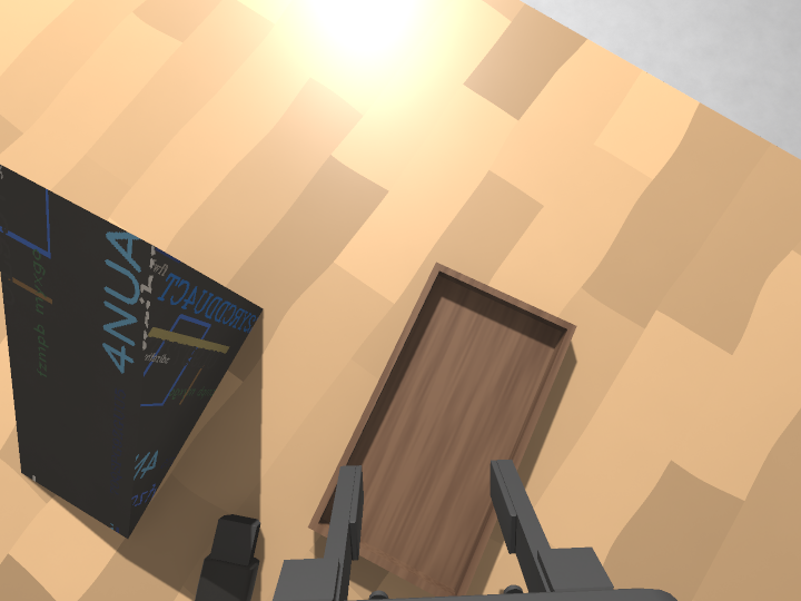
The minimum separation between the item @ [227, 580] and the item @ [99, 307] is 37 millimeters.
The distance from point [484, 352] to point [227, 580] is 160 millimeters.
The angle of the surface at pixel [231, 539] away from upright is 90°.
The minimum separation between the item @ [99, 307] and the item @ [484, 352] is 73 millimeters.
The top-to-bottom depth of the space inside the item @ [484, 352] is 9 millimeters.
